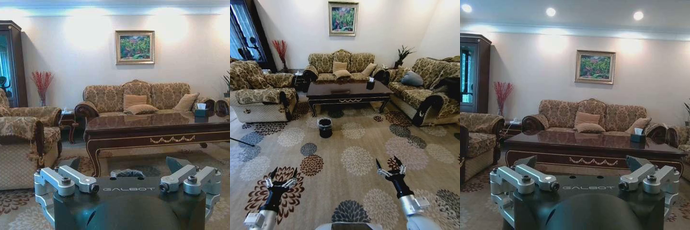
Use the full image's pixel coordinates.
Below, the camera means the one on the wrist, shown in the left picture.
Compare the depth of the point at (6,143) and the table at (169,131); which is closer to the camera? the point at (6,143)
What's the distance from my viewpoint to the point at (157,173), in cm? 193.3cm
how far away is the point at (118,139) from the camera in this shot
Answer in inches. 71.3in
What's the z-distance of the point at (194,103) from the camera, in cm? 318.5cm
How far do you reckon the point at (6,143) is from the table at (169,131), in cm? 143.8cm
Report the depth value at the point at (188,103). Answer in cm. 329.1cm
